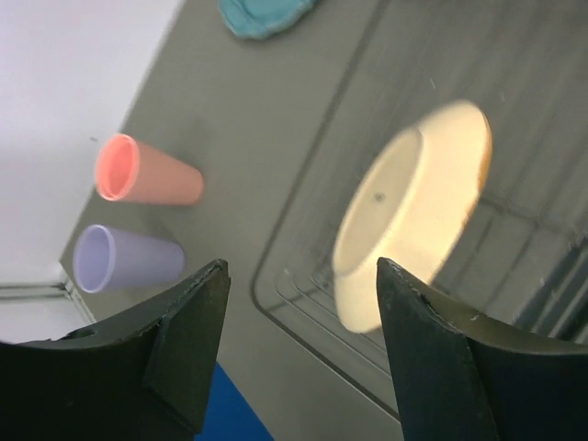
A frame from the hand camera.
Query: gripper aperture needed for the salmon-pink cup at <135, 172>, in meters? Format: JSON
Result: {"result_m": 0.073}
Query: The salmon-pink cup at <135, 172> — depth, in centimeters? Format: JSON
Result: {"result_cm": 43.7}
